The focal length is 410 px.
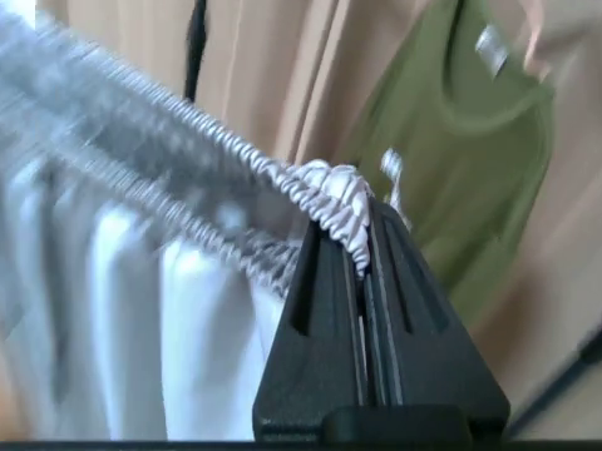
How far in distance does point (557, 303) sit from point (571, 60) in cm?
34.9

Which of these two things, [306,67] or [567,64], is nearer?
[567,64]

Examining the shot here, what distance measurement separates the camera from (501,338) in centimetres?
66.4

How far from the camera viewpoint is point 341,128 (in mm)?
705

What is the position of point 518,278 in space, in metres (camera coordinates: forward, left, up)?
(0.613, -0.345, -0.084)

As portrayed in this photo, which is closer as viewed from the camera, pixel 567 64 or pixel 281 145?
pixel 567 64

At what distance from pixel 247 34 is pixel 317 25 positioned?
0.12m

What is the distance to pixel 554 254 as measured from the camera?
56.4 centimetres

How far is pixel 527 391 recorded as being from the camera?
2.253ft

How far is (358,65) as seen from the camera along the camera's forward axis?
2.091 ft

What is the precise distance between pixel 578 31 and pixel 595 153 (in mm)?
150

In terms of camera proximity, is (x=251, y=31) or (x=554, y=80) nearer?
(x=554, y=80)

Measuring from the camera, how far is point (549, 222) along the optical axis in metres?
0.55

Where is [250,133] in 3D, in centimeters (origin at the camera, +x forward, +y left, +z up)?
(78.2, 9.6, 17.7)

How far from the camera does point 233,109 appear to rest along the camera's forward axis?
788mm

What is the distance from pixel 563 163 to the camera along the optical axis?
51.7 centimetres

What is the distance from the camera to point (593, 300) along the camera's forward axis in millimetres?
559

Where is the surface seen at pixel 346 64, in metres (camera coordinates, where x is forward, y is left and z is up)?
(0.648, -0.075, 0.261)

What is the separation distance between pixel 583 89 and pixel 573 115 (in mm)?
33

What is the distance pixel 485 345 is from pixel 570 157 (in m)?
0.35

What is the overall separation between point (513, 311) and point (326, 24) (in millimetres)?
559
